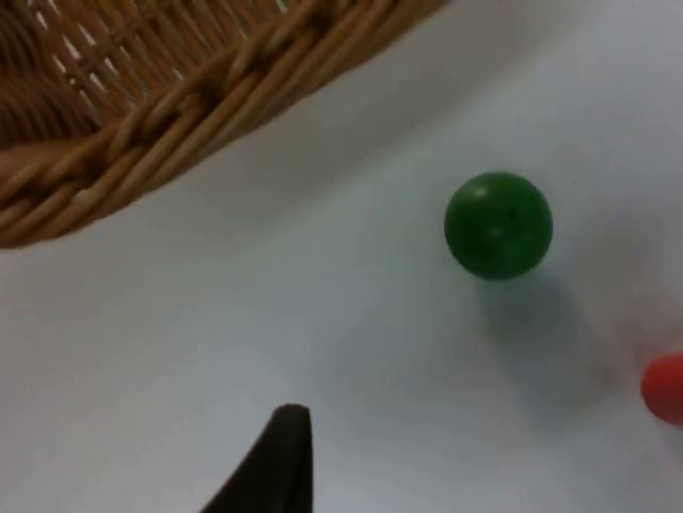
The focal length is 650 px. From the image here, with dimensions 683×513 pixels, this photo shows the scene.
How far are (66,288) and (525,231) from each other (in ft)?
0.66

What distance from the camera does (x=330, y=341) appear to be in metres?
0.28

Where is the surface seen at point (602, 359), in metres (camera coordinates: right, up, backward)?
(0.112, -0.036, -0.279)

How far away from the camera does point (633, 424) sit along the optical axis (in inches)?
10.74

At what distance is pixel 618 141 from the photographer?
30.2 centimetres

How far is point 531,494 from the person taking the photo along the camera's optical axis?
268 mm

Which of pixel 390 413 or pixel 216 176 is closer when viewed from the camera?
pixel 390 413

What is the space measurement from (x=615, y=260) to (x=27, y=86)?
0.28 meters

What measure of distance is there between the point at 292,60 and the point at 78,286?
154 mm

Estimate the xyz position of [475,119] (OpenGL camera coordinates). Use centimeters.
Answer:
(6.3, 7.3, -30.7)

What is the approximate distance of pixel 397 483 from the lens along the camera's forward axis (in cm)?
27.0

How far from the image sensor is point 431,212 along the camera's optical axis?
0.30 m

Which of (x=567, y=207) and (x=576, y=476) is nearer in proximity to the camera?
(x=576, y=476)

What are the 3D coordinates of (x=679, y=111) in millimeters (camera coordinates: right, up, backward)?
(157, 76, -304)

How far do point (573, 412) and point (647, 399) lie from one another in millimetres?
30

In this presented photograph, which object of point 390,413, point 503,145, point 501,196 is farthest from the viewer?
point 503,145

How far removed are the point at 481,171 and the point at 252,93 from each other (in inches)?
5.35

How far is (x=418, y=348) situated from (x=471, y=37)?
0.15 m

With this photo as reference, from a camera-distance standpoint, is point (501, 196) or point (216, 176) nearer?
point (501, 196)

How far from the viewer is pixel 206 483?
27.2cm

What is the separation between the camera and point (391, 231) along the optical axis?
296 mm

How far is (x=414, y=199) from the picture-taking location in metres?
0.30

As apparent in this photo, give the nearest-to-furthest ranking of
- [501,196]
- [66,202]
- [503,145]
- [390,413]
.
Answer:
[66,202]
[501,196]
[390,413]
[503,145]
